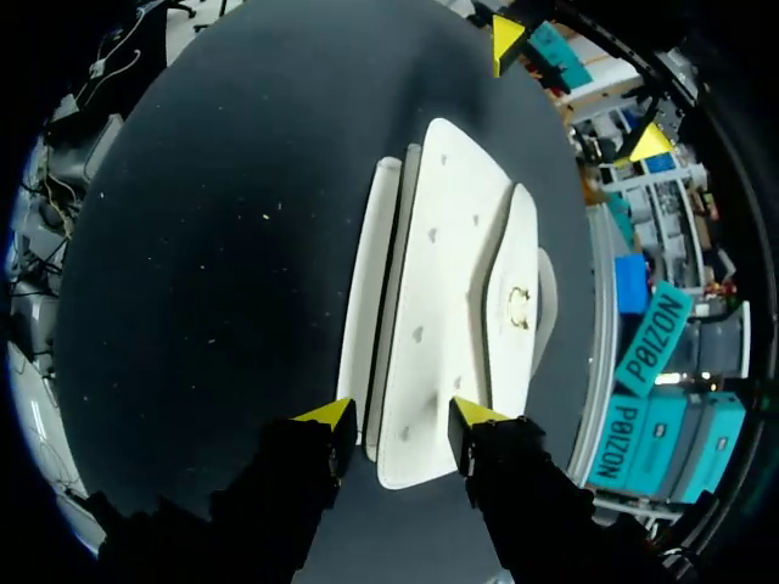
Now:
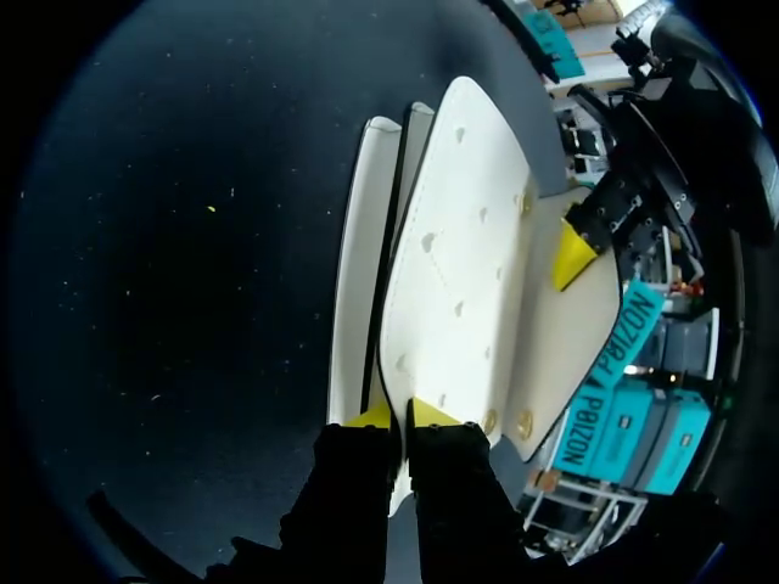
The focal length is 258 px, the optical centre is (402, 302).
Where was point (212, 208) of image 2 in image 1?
[266, 216]
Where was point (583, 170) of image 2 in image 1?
[610, 180]
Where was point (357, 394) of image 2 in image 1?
[367, 356]
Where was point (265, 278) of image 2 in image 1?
[303, 264]
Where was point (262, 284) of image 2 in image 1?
[300, 268]
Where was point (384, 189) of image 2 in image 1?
[390, 203]
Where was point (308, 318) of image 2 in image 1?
[333, 295]
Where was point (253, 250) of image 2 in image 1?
[295, 245]
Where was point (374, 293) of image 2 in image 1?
[385, 281]
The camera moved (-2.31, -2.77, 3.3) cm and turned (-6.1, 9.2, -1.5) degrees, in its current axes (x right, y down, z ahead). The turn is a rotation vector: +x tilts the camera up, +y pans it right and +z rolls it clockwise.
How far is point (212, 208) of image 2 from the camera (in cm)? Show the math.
Match in image 1: (266, 216)
Lens distortion: too large to triangulate
Depth ~ 7.3 cm
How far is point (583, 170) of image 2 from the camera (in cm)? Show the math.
Match in image 1: (610, 180)
Lens distortion: too large to triangulate
Depth ~ 206.1 cm
